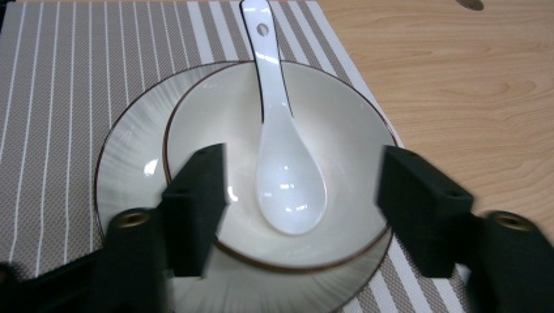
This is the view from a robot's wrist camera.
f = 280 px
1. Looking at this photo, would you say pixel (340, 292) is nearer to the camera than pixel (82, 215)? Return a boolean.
True
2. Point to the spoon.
(281, 162)
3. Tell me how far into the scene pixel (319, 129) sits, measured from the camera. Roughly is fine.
17 cm
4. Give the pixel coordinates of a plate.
(131, 162)
